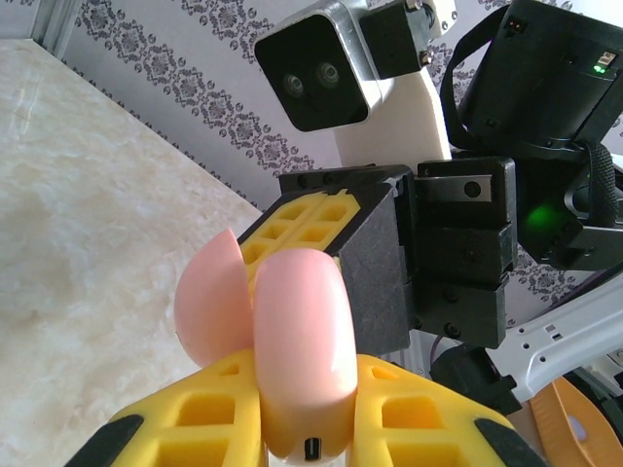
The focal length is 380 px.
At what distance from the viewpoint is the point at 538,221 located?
214mm

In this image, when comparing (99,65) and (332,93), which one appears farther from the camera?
(99,65)

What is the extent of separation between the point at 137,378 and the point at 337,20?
311 millimetres

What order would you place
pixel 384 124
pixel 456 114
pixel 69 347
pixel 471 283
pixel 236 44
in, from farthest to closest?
1. pixel 236 44
2. pixel 69 347
3. pixel 456 114
4. pixel 384 124
5. pixel 471 283

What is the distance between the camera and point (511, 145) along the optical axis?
0.18 meters

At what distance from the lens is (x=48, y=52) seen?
59.6 centimetres

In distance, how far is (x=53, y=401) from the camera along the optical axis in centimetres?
26.9

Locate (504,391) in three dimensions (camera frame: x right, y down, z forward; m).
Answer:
(0.199, 0.154, 0.377)

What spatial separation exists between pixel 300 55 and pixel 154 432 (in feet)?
0.41

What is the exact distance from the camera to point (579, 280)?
68.6cm

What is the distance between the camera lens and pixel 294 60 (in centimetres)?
14.0

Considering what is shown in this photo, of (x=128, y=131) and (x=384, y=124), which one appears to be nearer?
(x=384, y=124)

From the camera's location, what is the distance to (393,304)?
132 millimetres

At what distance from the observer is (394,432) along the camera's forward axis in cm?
6.0

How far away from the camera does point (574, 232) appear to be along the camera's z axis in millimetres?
198

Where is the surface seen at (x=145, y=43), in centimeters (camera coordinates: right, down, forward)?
(-26.6, -32.3, 63.4)

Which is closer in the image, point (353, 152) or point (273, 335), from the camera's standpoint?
point (273, 335)

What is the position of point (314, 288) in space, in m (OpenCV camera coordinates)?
(0.002, 0.010, 0.075)

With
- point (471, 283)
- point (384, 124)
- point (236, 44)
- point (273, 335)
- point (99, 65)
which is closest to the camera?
point (273, 335)

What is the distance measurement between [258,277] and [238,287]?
1.7cm

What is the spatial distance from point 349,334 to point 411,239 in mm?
81

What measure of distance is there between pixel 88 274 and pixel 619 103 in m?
0.41

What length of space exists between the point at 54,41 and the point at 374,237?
29.88 inches
